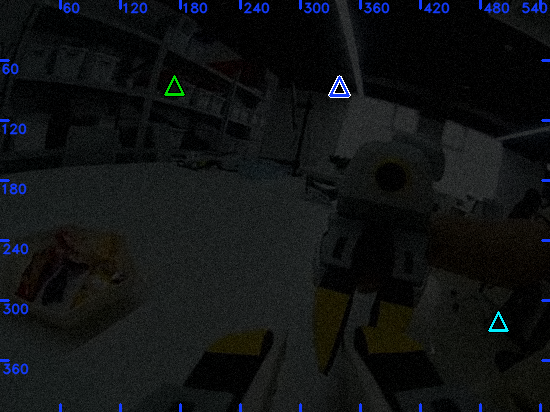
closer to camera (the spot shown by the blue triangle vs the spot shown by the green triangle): The spot shown by the green triangle.
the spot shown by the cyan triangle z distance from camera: 146.3 cm.
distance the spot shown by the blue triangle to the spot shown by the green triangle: 383.4 cm.
